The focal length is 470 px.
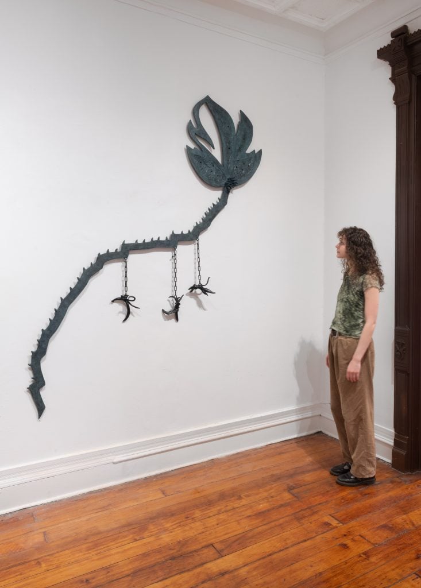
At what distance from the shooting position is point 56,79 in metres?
2.41

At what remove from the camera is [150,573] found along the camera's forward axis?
191 cm

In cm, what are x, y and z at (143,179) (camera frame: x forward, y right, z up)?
(268, -38, 65)

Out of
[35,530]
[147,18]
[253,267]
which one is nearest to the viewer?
[35,530]

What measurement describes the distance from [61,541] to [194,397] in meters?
1.09

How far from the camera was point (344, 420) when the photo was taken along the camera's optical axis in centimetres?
271

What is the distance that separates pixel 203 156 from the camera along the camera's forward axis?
282 centimetres

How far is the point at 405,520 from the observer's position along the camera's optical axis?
2.25 metres

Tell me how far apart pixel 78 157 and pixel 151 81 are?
24.5 inches

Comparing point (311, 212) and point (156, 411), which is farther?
point (311, 212)

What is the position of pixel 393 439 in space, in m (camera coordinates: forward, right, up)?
(2.87, 1.11, -0.88)

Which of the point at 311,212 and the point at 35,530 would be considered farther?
the point at 311,212

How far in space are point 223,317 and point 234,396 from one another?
20.5 inches

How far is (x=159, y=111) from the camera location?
106 inches

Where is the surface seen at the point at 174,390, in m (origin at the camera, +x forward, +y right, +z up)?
(2.84, -0.22, -0.58)

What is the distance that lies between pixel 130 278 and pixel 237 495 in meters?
1.31

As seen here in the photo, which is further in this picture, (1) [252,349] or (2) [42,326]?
(1) [252,349]

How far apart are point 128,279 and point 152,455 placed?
1.03 m

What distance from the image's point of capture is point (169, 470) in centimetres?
281

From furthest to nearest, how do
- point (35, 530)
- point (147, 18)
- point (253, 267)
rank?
point (253, 267) → point (147, 18) → point (35, 530)

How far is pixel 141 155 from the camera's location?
2660mm

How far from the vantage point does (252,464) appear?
2.90 metres

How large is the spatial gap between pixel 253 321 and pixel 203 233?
68cm
